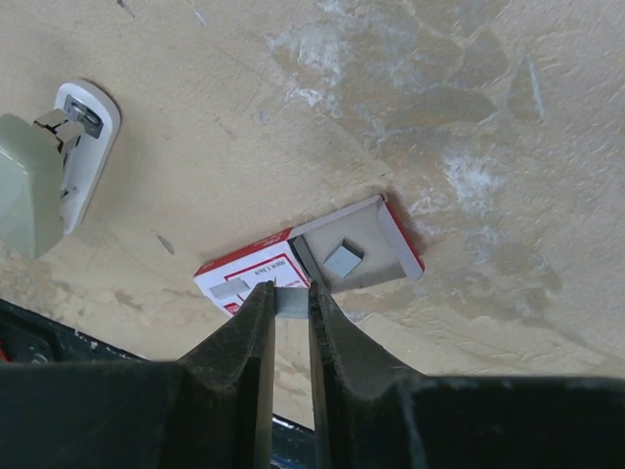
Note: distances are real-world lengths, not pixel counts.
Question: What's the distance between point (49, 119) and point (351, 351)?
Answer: approx. 16.6 cm

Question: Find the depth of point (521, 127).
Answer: approx. 15.1 cm

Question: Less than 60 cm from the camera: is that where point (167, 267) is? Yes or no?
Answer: yes

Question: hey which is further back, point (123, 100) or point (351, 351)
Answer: point (123, 100)

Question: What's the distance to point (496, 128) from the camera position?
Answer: approx. 15.4 cm

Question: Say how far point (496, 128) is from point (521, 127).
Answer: approx. 0.8 cm

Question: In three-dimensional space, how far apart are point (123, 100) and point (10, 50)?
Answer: approx. 6.1 cm

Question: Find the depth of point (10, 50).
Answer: approx. 19.4 cm

